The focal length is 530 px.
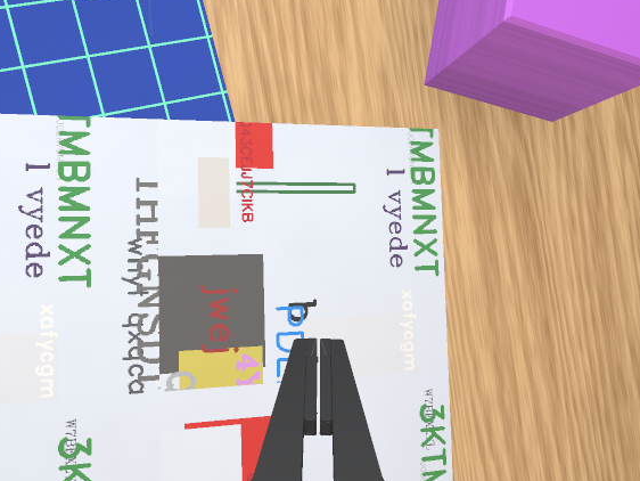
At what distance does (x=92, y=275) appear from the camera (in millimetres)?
170

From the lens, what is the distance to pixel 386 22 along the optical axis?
0.200 m

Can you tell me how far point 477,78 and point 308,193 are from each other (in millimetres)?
72

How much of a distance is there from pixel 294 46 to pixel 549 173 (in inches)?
4.38

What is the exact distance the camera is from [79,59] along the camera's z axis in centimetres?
17.3

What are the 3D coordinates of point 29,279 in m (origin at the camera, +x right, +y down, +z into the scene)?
(-0.090, 0.012, 0.166)

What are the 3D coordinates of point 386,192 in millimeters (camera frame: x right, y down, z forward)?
(24, -18, 195)

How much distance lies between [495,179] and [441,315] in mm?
57

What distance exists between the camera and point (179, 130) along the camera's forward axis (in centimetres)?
17.9

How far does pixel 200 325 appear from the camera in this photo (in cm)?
17.7

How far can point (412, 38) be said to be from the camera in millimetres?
202

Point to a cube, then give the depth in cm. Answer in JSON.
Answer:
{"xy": [555, 16], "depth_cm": 15.1}

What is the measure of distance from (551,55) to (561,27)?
0.038 ft

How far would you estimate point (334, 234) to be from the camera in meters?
0.189

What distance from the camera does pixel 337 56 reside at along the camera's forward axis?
19.4cm
